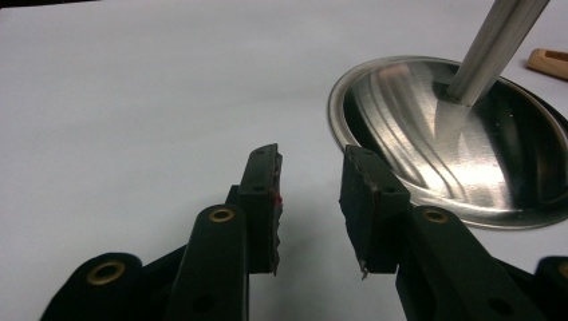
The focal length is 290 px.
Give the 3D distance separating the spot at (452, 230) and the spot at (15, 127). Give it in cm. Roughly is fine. 22 cm
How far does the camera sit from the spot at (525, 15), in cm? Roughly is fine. 12 cm
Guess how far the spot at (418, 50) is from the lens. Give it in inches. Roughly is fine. 9 in
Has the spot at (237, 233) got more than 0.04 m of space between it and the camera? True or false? true
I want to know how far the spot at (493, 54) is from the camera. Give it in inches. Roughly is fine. 6 in
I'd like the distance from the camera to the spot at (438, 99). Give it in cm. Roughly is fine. 18 cm
